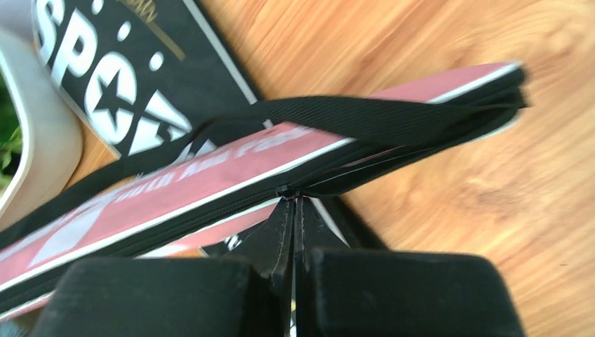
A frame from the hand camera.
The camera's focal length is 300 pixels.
The spot at pixel column 125, row 79 and the spot at pixel column 544, row 128 differ in depth, and the closer of them is the spot at pixel column 544, row 128.
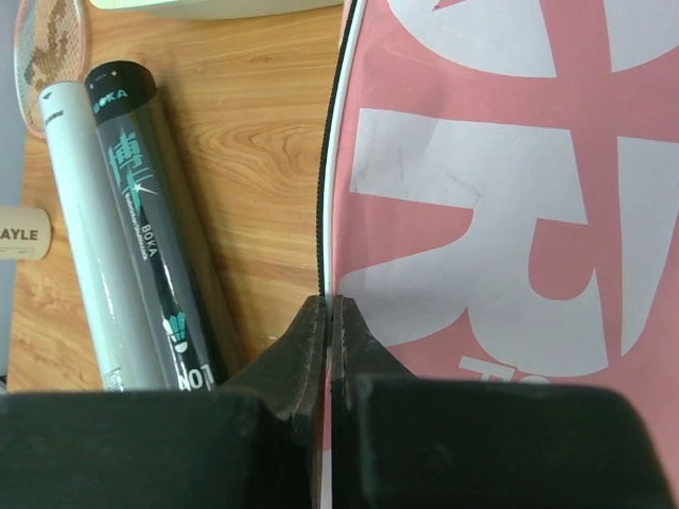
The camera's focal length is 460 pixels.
The spot at pixel column 199, row 59 and the spot at pixel column 84, row 383 differ in depth, and the closer of them is the spot at pixel column 199, row 59.
